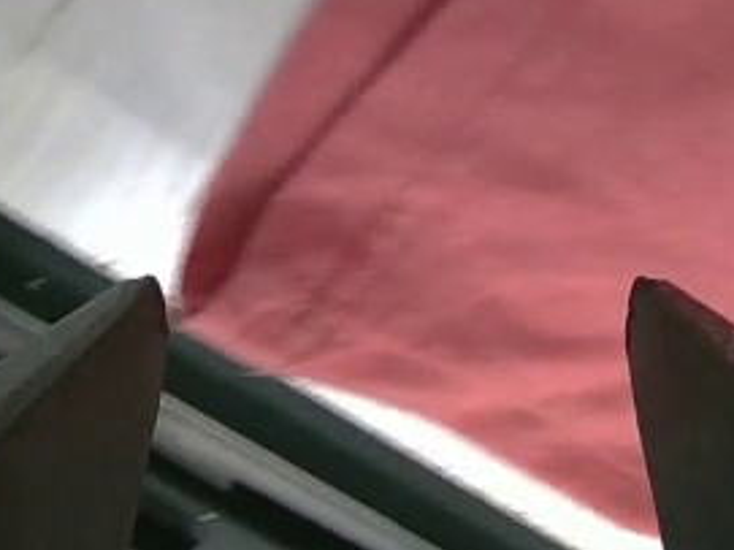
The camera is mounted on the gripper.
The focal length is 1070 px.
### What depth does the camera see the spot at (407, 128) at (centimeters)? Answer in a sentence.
The z-distance from the camera to the spot at (407, 128) is 16.7cm.

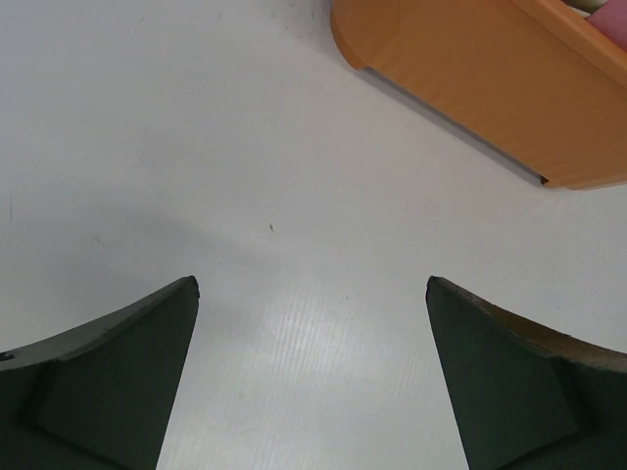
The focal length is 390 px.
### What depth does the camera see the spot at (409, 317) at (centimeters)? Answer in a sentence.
The z-distance from the camera to the spot at (409, 317) is 34.7cm.

